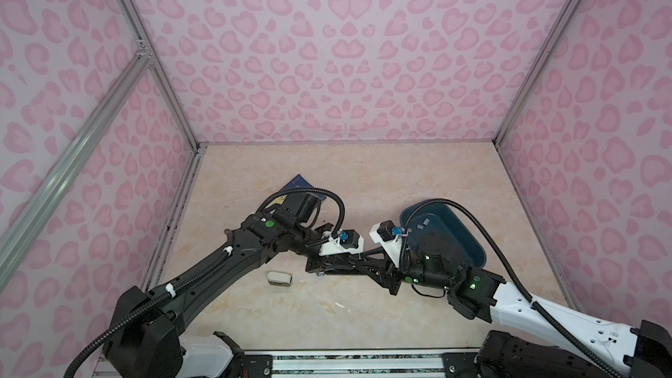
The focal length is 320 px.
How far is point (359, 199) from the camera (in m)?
1.073
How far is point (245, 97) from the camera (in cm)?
111.1
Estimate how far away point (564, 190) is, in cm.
94.4
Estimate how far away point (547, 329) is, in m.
0.486
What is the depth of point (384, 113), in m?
1.172
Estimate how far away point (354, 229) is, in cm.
62.5
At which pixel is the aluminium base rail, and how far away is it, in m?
(418, 376), 0.747 m
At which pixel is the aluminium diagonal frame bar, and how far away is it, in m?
(132, 71), 0.868 m
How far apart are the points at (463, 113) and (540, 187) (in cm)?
35.3
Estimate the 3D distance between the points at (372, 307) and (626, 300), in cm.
60.0
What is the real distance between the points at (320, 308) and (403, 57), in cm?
77.8
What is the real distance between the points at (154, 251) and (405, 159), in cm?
90.7
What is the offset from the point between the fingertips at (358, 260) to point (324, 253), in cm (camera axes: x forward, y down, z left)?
-6.9, -3.5, 7.6
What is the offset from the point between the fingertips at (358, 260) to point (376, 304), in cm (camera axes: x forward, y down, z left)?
11.8, 14.9, -5.9
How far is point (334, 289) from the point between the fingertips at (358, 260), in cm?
20.1
